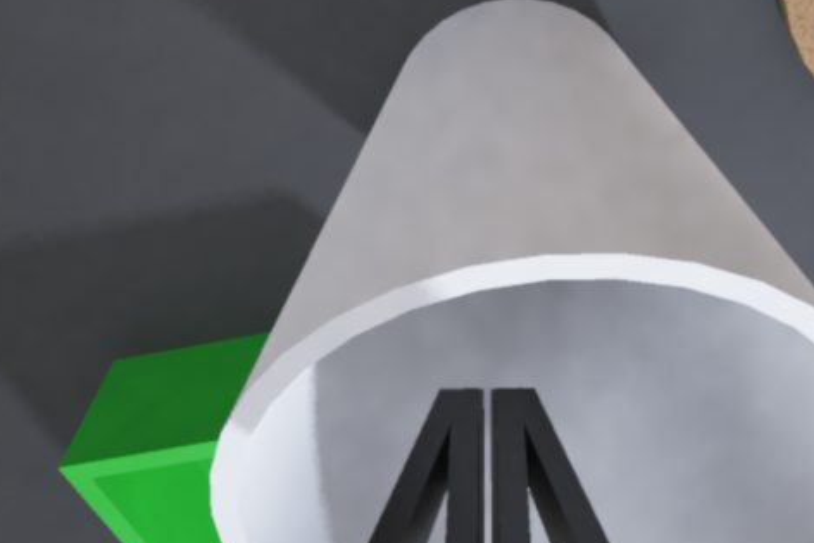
How far away along the pointing direction is the cup from the gripper fingertips (cm)? Tell me briefly.
Answer:
About 4.0 cm along the axis.
how much to move the arm left or right and up or down so it lines up with pixel x=569, y=106
(in cm) Answer in a sentence.
Answer:
Shift it 1.2 cm right and 3.3 cm up.
After going 5 cm forward, am I still short of pixel x=569, y=106?
Answer:
Nope
Do I correct left or right to get aligned with the cup? Tell me briefly.
Answer:
Should be right.
